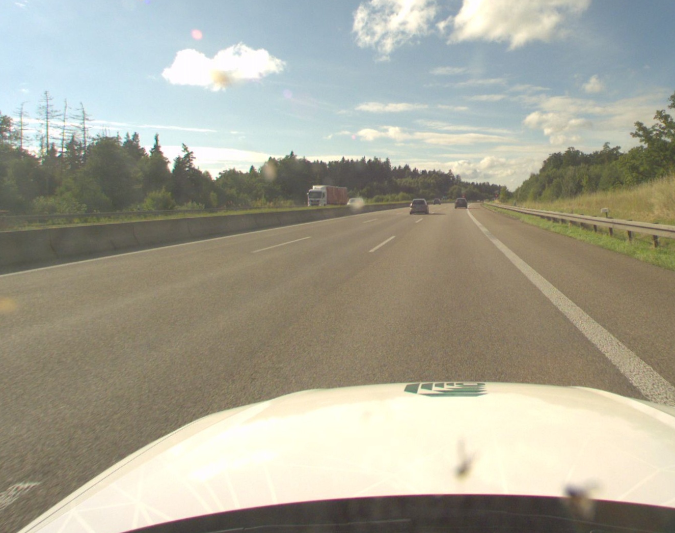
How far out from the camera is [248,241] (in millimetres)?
19158

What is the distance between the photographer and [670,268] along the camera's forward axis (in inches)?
354

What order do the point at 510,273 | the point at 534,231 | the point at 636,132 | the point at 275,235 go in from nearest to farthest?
the point at 510,273 < the point at 534,231 < the point at 275,235 < the point at 636,132

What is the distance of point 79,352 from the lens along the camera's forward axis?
228 inches

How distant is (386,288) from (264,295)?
1.98 meters

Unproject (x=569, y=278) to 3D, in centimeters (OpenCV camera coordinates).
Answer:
(423, 26, 848)

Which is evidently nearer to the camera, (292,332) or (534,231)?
(292,332)

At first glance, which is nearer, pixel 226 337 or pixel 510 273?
pixel 226 337

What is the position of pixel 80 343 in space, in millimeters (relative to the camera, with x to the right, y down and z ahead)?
(-2621, 745, 6067)

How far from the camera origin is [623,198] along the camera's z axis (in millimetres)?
24680

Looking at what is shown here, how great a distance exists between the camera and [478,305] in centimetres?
675

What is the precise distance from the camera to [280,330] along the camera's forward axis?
6162mm

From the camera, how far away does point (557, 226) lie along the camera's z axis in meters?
20.7

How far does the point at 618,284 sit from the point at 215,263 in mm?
9106

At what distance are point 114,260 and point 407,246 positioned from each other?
794cm

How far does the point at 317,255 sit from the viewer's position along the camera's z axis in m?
13.9

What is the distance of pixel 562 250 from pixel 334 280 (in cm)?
707

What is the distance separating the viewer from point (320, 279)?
32.1 feet

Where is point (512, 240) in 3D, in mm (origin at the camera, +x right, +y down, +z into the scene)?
(6121, -850, 16493)

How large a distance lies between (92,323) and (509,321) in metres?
5.23

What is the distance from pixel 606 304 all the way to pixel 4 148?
97.8 m

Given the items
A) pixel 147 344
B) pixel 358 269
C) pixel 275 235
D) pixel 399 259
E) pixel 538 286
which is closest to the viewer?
pixel 147 344

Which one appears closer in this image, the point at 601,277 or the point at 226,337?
the point at 226,337
